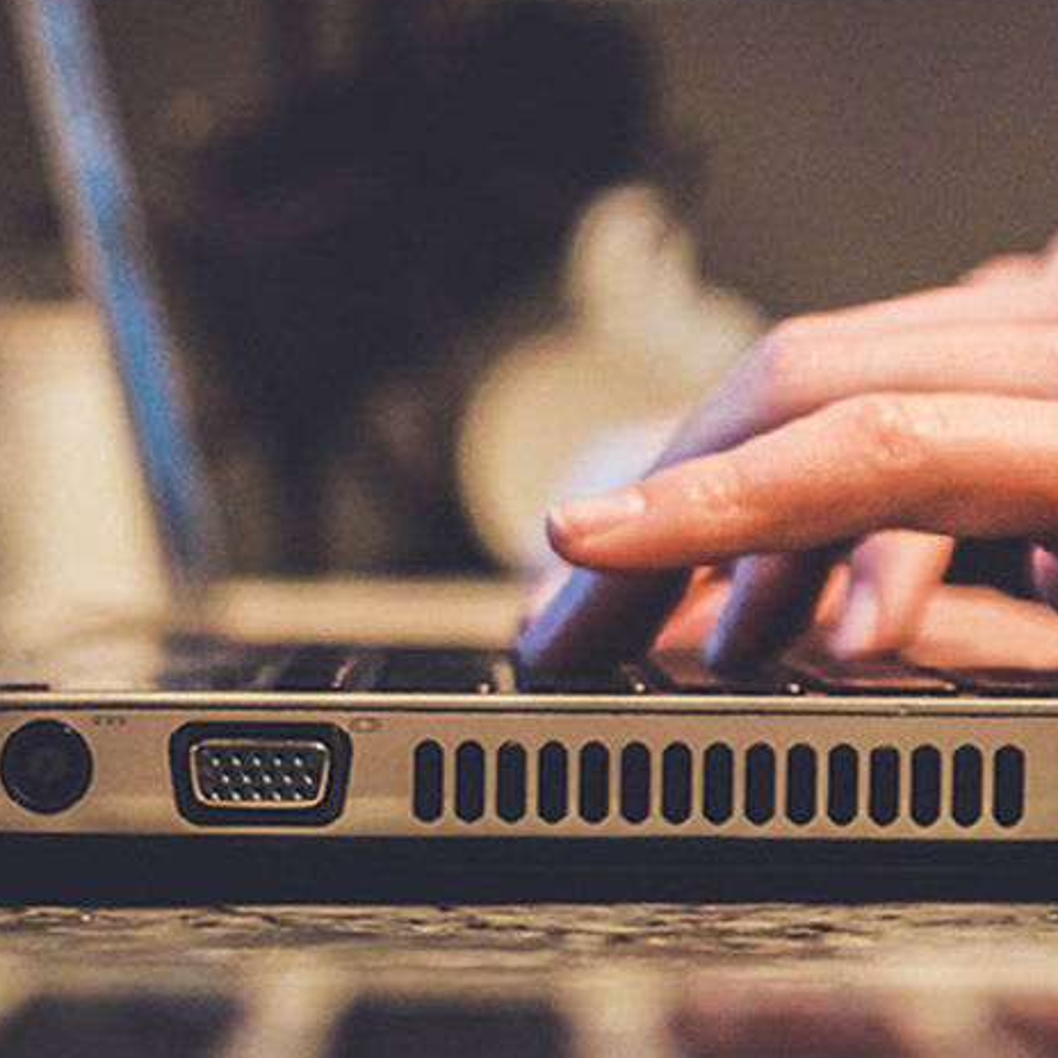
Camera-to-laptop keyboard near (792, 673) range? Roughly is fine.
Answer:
281 mm.
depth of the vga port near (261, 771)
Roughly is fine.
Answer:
234 mm.
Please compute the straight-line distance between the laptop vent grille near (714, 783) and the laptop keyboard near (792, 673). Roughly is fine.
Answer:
50 mm.
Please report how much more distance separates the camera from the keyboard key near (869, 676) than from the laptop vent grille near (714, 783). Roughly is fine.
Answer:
38 mm.
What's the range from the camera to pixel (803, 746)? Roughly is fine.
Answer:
233 mm.
